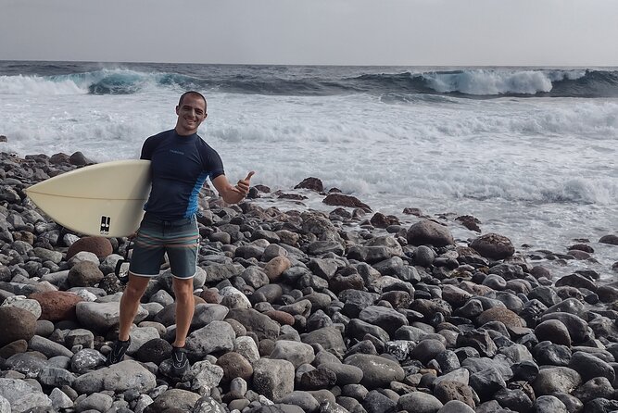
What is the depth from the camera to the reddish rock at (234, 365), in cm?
348.4
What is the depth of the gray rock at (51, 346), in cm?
352.5
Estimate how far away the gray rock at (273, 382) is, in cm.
345.7
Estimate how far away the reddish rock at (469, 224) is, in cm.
856.2
